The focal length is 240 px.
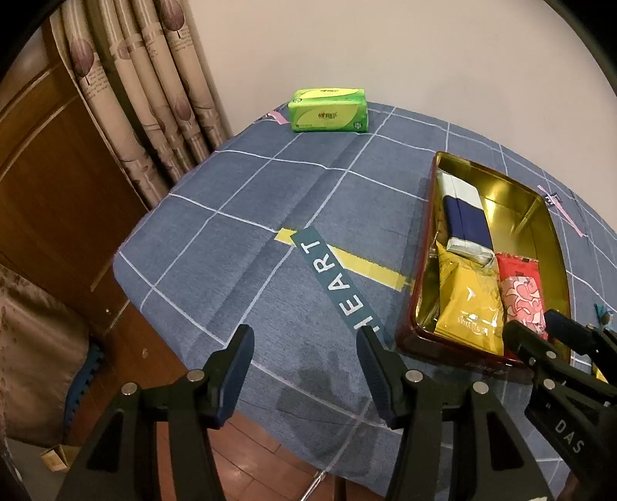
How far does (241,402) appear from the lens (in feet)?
0.547

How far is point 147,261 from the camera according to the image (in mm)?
261

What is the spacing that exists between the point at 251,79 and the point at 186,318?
0.701m

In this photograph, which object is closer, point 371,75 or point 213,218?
point 213,218

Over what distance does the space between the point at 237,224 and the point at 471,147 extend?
1.420ft

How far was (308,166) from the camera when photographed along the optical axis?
315 mm

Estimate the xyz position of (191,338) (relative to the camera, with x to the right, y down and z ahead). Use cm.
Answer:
(-10.7, 6.9, 20.0)

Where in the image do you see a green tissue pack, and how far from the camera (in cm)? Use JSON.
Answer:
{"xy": [327, 110], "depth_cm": 33.3}

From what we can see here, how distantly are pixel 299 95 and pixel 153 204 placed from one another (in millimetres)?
606

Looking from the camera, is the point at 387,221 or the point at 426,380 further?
the point at 387,221

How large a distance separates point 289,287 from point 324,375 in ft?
0.279

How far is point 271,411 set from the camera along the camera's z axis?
0.161 meters

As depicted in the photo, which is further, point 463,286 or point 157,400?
point 463,286

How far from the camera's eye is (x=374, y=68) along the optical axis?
37.3cm

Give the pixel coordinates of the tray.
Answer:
[540, 216]

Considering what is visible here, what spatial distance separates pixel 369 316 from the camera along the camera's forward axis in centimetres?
19.5

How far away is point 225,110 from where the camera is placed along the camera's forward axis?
2.280 feet

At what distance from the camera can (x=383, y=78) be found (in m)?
0.383

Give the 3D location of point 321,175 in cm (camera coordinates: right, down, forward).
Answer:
(2.3, -12.2, 29.9)
